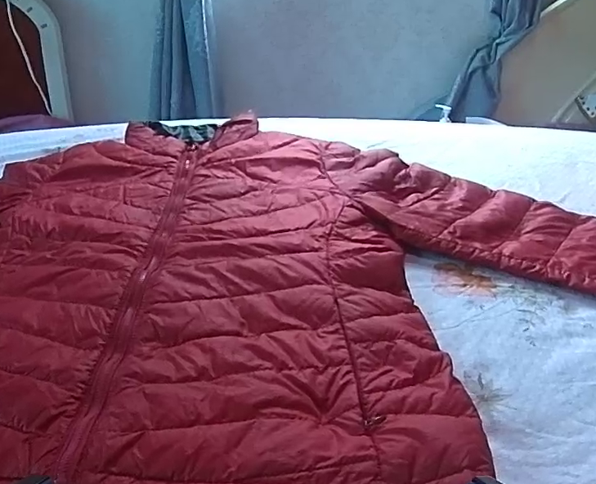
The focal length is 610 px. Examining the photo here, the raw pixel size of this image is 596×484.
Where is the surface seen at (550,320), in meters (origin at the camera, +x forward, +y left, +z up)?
(0.471, -0.210, -0.059)

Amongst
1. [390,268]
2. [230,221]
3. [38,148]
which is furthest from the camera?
[38,148]

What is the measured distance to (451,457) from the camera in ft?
1.04

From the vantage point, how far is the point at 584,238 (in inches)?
22.52

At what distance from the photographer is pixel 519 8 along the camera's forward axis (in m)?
1.50

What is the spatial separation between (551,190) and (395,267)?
327mm

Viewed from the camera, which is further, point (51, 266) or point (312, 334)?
point (51, 266)

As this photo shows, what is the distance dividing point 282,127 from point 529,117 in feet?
3.45

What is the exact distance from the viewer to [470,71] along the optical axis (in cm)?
161.1

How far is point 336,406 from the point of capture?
374 mm

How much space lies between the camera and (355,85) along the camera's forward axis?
1735 mm

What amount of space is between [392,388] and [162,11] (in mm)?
1369

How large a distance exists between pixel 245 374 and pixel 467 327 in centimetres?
18.4

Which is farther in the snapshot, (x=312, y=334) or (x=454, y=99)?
(x=454, y=99)

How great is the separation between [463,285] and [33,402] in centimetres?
36.1

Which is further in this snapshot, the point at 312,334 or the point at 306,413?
the point at 312,334

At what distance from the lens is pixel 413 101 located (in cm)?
174.8

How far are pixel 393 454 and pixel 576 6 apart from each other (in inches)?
63.17

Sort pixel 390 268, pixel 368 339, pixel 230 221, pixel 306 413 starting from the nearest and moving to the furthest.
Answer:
pixel 306 413, pixel 368 339, pixel 390 268, pixel 230 221

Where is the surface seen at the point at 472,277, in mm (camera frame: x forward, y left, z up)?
(529, -156, -29)

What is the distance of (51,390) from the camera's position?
36.4 centimetres

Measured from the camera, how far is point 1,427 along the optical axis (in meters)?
0.33

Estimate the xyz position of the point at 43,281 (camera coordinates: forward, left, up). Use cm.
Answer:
(49.1, 21.8, -3.0)
